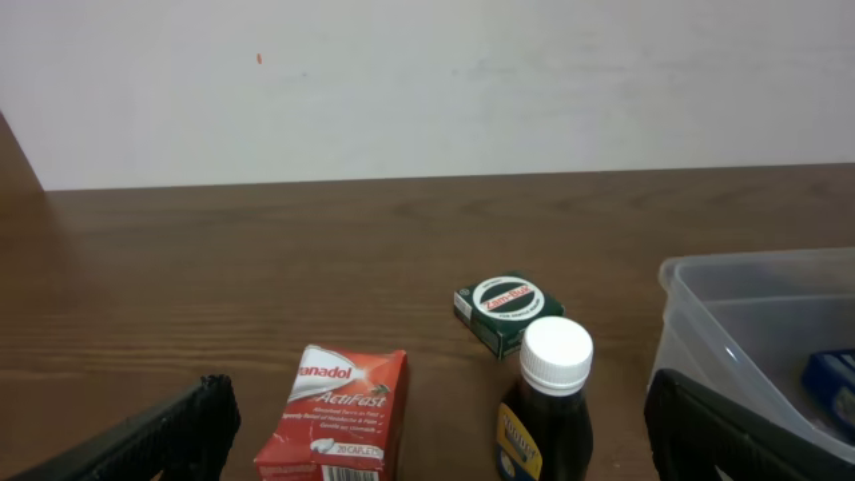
Turning the camera which way, left or right, would succeed in moving the white cap at (556, 353) toward the centre of the frame?
right
Turning the camera which way, right or left, would fail to move the white cap at (556, 353) toward the centre of the frame?
left
